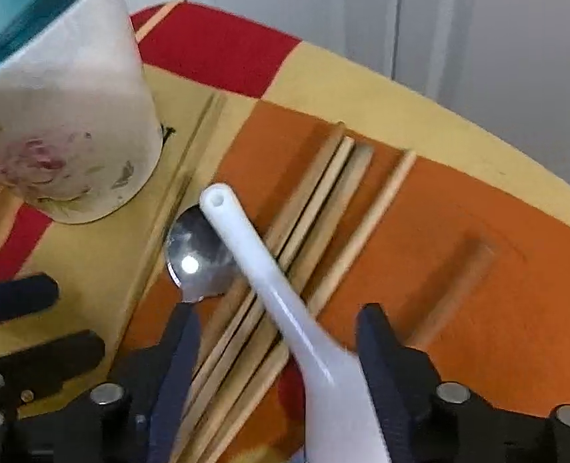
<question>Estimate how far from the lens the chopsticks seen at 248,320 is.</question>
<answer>167 mm.</answer>
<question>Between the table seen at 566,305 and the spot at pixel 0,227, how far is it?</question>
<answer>318 mm.</answer>
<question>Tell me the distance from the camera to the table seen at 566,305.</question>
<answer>154 mm.</answer>
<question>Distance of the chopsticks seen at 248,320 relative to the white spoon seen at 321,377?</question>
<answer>41 mm.</answer>
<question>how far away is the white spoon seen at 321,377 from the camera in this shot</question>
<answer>143 mm.</answer>
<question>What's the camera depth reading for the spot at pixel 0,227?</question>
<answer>216 mm.</answer>
